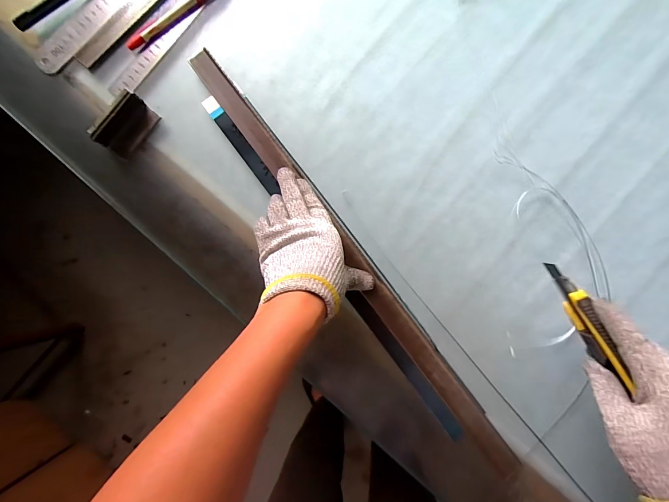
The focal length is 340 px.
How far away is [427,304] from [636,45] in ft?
1.281

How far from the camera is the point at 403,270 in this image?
1.288 ft

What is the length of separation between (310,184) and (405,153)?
119mm

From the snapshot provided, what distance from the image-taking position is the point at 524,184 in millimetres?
388

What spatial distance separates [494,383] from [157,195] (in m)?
0.441

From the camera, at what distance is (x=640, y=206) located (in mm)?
381

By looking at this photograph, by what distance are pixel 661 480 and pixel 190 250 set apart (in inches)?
18.13

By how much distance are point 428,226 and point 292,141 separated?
0.612 feet

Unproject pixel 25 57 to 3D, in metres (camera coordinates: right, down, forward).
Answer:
(-0.382, -0.239, 0.424)

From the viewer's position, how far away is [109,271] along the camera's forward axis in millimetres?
1116

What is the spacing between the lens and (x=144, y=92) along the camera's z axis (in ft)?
1.339

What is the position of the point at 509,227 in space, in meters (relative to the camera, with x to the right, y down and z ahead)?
(0.199, -0.027, 0.390)

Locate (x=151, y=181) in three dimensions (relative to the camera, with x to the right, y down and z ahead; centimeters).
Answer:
(-21.6, -8.2, 40.5)

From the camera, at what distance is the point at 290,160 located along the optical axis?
0.398 metres

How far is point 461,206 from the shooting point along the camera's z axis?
39.6cm

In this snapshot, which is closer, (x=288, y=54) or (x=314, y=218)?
(x=314, y=218)

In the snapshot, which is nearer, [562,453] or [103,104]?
[562,453]

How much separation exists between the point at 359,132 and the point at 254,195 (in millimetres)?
145

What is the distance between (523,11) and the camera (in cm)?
40.1

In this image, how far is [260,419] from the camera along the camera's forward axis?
22.5 centimetres
